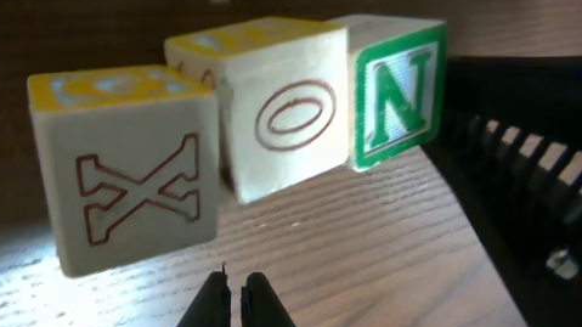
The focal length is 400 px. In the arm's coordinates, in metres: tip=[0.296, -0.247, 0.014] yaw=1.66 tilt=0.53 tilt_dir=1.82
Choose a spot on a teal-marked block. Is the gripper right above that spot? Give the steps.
Teal-marked block: at (396, 44)
Going straight down, the gripper lands at: (191, 243)
Offset right in the image ≈ 0.036 m
Offset up in the image ≈ 0.057 m
Image right, in the arm's axes = (cos(yaw), sin(yaw)) = (cos(1.66), sin(1.66)) = (-0.089, 0.996)
Image up, in the arm's axes = (-sin(yaw), cos(yaw)) = (-0.996, -0.089)
Move = offset right × image right + offset up × image up = 0.036 × (-0.089, 0.996) + 0.057 × (-0.996, -0.089) = (-0.060, 0.031) m
Target = tip + move = (0.296, -0.247) + (-0.060, 0.031) = (0.236, -0.216) m
Length of the move = √((-0.060)² + 0.031²) = 0.068 m
Lined up (within 0.02 m)? 0.068 ≥ 0.02, so no
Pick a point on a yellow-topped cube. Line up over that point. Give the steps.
Yellow-topped cube: at (91, 88)
Going straight down, the gripper lands at: (191, 243)
Offset right in the image ≈ -0.026 m
Offset up in the image ≈ 0.050 m
Image right, in the arm's axes = (cos(yaw), sin(yaw)) = (cos(1.66), sin(1.66)) = (-0.089, 0.996)
Image up, in the arm's axes = (-sin(yaw), cos(yaw)) = (-0.996, -0.089)
Move = offset right × image right + offset up × image up = -0.026 × (-0.089, 0.996) + 0.050 × (-0.996, -0.089) = (-0.047, -0.030) m
Target = tip + move = (0.296, -0.247) + (-0.047, -0.030) = (0.249, -0.277) m
Length of the move = √((-0.047)² + (-0.030)²) = 0.056 m
Lined up before moving (within 0.02 m)? 0.056 ≥ 0.02, so no
